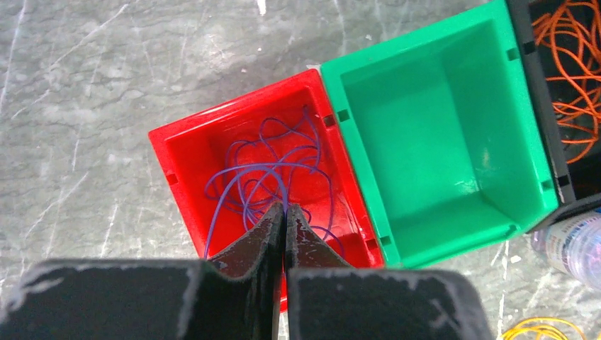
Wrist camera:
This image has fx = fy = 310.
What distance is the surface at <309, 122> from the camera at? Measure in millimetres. 271 millimetres, roughly.
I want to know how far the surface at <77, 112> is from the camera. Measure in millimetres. 279 millimetres.
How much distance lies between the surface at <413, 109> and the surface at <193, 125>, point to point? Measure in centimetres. It's about 18.6 centimetres.
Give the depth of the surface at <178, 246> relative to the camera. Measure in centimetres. Around 29.6 centimetres.
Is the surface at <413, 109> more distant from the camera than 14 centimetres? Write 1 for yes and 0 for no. 1
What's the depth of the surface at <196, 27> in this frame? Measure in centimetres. Approximately 26.6 centimetres.
